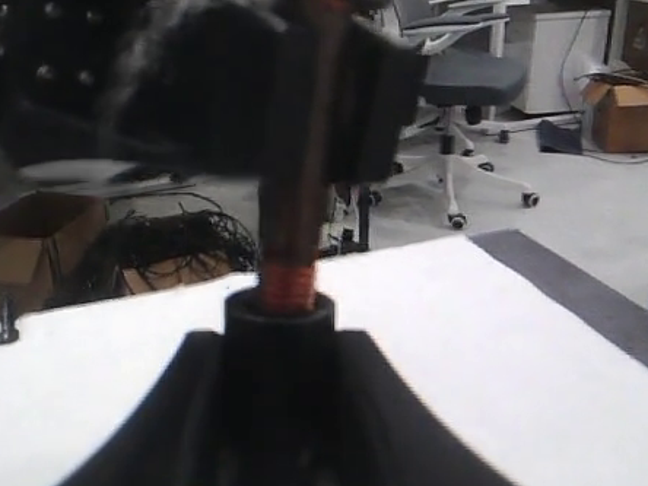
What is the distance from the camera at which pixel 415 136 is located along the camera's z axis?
10.943 feet

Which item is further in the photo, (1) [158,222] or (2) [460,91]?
(2) [460,91]

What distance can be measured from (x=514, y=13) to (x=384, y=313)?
3.21 meters

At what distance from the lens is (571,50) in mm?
3552

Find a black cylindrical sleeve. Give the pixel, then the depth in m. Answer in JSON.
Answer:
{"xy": [279, 410], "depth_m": 0.108}

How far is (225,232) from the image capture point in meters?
2.18

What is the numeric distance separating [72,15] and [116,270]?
194.0cm

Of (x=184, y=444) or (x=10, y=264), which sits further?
(x=10, y=264)

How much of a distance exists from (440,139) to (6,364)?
2520mm

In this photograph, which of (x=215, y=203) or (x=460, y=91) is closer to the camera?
(x=460, y=91)

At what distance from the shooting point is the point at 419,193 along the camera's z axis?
2.92 metres

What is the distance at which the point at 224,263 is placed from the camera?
2012mm

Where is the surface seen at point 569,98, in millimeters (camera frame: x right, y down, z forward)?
(1228, -727, 3645)

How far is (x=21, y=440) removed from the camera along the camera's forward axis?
552 mm

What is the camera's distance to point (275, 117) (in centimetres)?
10.4

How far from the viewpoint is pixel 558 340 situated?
0.68m

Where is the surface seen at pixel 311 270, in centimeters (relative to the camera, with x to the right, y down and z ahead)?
(-0.2, 0.4, 11.2)

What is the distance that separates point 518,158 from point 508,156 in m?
0.05
